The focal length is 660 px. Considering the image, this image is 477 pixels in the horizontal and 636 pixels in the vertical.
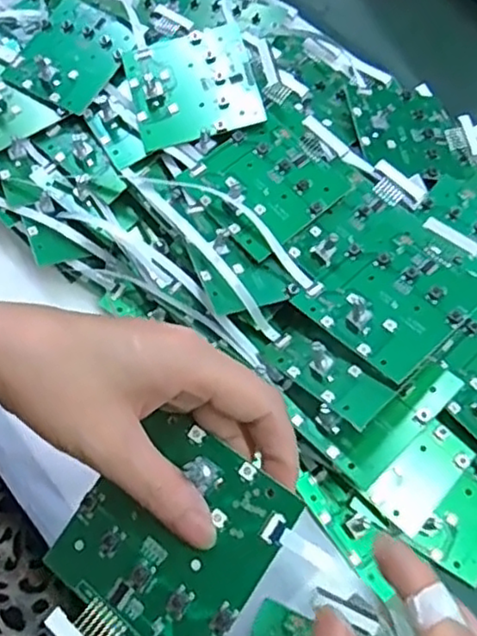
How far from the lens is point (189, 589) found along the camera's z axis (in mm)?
254

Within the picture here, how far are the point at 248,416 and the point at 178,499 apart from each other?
0.128 feet

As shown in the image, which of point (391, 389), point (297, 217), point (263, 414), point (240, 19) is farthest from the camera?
point (240, 19)

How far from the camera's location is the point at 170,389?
240 mm

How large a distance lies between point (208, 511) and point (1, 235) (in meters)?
0.283

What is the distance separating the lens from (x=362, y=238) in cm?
39.9

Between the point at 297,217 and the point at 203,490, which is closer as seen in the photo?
the point at 203,490

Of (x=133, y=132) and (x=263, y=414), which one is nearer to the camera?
(x=263, y=414)

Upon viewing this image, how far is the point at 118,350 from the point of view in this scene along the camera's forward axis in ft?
0.762

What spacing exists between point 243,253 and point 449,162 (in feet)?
0.601

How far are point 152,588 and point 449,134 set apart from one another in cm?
37.4

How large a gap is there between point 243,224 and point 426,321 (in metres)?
0.116

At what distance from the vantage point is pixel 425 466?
1.263 feet

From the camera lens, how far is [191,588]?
254mm

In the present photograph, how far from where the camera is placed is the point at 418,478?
38.3 centimetres

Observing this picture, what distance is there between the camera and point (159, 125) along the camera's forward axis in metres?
0.411

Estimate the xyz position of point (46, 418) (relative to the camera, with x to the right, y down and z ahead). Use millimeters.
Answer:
(-67, 35, 228)

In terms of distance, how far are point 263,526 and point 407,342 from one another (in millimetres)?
144

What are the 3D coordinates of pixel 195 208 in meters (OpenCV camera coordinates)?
(-0.026, -0.065, 0.390)

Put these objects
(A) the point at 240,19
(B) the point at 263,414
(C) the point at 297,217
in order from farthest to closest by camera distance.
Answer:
(A) the point at 240,19
(C) the point at 297,217
(B) the point at 263,414

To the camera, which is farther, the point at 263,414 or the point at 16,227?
the point at 16,227

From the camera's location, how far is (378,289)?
377 mm

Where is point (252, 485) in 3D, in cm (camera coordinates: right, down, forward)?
(0.5, 6.3, 25.9)
